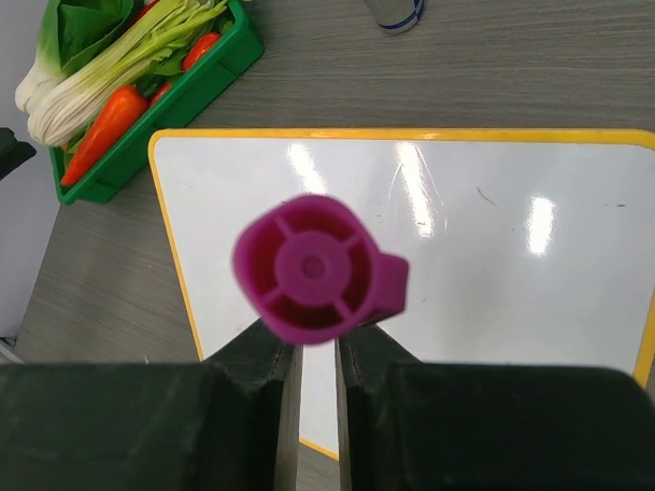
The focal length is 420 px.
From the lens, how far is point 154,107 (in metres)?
0.52

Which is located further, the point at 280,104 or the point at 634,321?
the point at 280,104

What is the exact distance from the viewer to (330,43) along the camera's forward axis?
0.48m

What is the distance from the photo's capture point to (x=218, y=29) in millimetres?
523

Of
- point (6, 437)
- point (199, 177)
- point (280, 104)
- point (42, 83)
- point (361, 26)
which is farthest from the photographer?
point (42, 83)

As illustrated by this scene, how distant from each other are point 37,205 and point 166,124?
0.35 m

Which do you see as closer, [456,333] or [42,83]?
[456,333]

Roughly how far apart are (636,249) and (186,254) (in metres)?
0.32

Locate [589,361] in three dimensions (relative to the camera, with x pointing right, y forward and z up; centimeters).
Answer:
(13.3, 21.2, -5.9)

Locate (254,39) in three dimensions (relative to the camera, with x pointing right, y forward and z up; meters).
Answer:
(-0.089, 0.505, 0.249)

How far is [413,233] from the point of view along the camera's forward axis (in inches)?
9.36

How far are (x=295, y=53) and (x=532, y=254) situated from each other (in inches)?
16.03

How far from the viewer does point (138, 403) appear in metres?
0.03

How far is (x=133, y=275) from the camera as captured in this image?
573mm

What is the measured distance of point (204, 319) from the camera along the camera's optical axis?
39.0 cm

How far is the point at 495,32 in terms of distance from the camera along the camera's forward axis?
390 millimetres

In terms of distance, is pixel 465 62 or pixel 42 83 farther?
pixel 42 83

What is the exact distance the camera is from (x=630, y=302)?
19.1cm

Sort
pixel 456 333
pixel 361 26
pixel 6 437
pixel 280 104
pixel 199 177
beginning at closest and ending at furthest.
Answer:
1. pixel 6 437
2. pixel 456 333
3. pixel 199 177
4. pixel 361 26
5. pixel 280 104

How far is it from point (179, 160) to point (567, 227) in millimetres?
265

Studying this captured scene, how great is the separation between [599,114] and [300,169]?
0.25 meters

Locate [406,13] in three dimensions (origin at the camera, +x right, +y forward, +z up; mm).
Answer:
(78, 413, 230)

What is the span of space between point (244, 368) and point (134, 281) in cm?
55.2
